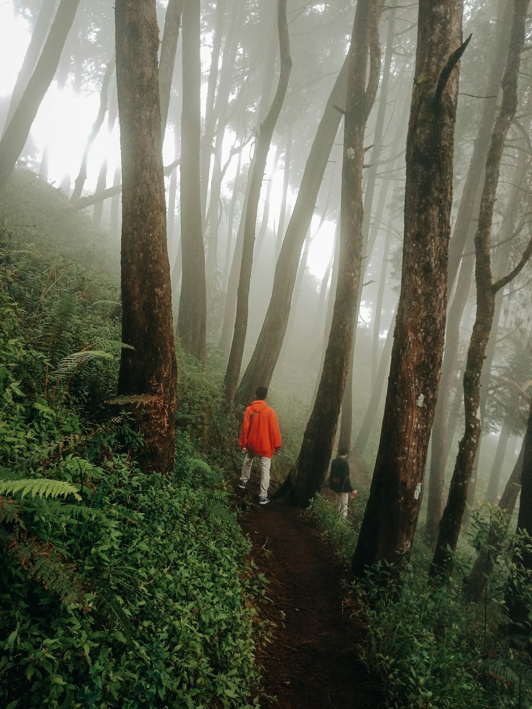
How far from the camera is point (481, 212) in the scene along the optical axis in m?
5.91

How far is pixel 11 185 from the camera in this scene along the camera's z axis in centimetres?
1309

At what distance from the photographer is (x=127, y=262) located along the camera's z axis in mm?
4582

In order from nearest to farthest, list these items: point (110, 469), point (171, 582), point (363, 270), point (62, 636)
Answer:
point (62, 636) → point (171, 582) → point (110, 469) → point (363, 270)

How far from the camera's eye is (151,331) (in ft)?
15.0

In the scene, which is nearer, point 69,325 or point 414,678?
point 414,678

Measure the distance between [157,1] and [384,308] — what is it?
36166mm

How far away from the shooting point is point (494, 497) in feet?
58.4

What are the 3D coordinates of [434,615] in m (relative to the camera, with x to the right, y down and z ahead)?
(1.70, 2.64, 4.03)

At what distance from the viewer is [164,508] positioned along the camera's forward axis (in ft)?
12.3

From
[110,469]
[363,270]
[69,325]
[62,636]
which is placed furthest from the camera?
[363,270]

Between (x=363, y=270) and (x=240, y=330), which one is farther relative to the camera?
(x=363, y=270)

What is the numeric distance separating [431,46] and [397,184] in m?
19.4

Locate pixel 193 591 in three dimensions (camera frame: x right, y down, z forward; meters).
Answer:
(-0.58, 1.90, 3.19)

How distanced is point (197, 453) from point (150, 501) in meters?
2.69

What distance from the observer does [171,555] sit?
131 inches

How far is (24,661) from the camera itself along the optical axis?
6.30 ft

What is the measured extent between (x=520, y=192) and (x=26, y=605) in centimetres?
1430

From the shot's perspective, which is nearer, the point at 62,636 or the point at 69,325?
the point at 62,636

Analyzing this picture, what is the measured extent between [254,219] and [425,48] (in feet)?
17.0

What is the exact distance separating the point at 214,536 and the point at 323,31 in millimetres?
21268

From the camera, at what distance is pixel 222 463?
7500 millimetres

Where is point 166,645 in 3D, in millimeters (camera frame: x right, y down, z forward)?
(-673, 1968, 2691)
